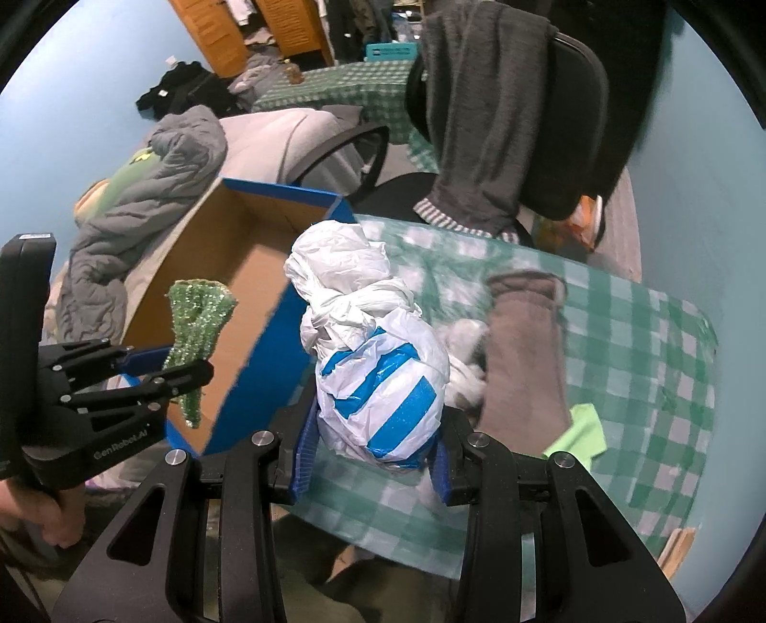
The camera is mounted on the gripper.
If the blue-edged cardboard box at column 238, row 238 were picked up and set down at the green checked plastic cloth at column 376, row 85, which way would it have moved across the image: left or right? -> right
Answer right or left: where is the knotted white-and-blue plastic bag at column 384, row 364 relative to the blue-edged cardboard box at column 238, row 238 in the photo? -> right
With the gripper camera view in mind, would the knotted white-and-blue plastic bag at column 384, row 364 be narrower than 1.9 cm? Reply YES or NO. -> NO
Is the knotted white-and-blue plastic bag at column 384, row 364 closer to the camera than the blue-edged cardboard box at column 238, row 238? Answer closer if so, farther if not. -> closer
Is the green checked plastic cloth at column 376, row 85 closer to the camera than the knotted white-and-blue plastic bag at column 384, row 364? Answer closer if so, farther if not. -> farther
